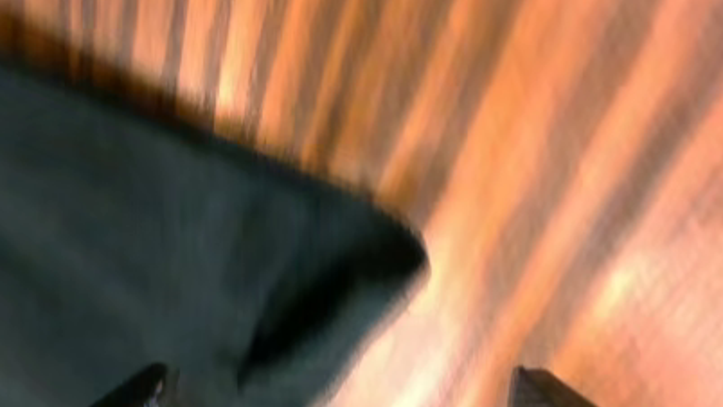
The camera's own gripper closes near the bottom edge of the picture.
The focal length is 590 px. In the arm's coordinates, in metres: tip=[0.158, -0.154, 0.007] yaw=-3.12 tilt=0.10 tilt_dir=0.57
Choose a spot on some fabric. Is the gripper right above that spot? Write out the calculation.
Fabric: pixel (38, 242)
Going straight down, the gripper lands at: (356, 302)
Gap right in the picture ≈ -0.064 m
Gap up in the picture ≈ 0.009 m
Picture right, in the arm's axes = (cos(yaw), sin(yaw)) = (cos(-3.12), sin(-3.12)) = (-1.000, -0.022)
Picture up, in the arm's axes = (-sin(yaw), cos(yaw)) = (0.022, -1.000)
Move = gap right × picture right + gap up × picture up = -0.064 × (-1.000, -0.022) + 0.009 × (0.022, -1.000) = (0.064, -0.008) m
New position = tip + move = (0.158, -0.154) + (0.064, -0.008) = (0.222, -0.162) m
Distance to move = √(0.064² + (-0.008)²) = 0.064 m
Lined up (within 0.02 m)? 0.064 ≥ 0.02, so no
